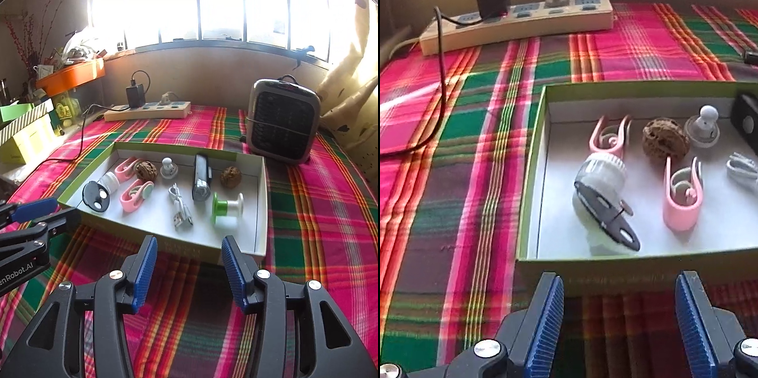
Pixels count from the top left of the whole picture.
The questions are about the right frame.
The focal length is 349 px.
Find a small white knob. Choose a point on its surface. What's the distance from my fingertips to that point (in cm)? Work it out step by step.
Where the fingertips would meet: pixel (617, 283), depth ≈ 13.1 cm
Small white knob: pixel (703, 128), depth ≈ 22.8 cm
Forward = object depth - fingertip depth = 22.8 - 13.1 = 9.7 cm
Right of the fingertips ≈ 5.8 cm
Down from the fingertips ≈ -7.8 cm
Distance = sqrt(forward^2 + right^2 + down^2) = sqrt(9.7^2 + 5.8^2 + (-7.8)^2) = 13.7 cm
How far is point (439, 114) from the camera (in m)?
0.278
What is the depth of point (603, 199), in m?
0.187
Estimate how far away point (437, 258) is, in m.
0.182
